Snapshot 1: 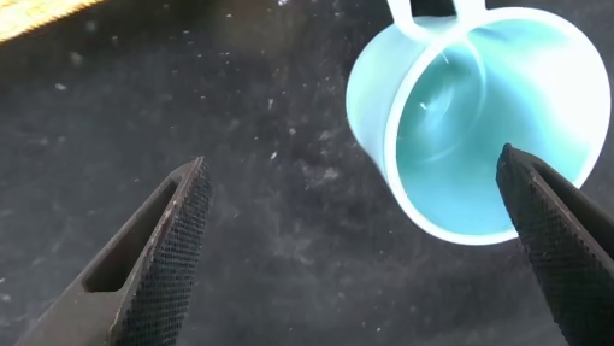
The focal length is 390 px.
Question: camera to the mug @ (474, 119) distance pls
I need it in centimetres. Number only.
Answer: 19

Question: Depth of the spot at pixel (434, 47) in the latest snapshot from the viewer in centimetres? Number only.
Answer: 11

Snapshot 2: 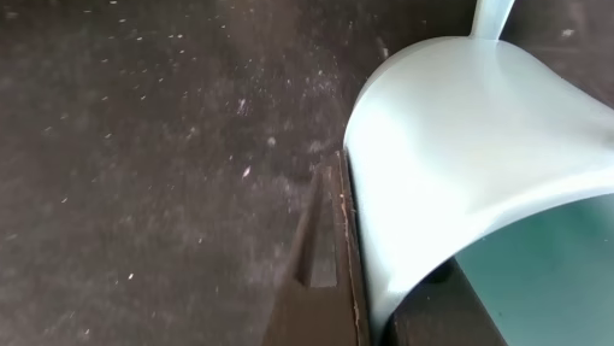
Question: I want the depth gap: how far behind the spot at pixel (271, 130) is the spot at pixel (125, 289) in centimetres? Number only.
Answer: 3

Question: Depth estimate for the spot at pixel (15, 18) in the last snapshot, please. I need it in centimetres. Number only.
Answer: 13

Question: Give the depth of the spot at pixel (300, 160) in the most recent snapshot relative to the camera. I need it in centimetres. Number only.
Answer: 17

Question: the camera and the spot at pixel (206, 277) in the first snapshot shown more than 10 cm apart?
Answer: yes

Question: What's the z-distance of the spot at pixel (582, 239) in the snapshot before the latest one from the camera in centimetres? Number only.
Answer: 8

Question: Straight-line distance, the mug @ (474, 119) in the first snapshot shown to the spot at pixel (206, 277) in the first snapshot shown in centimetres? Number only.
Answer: 18

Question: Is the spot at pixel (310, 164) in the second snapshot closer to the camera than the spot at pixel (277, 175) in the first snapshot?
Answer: yes

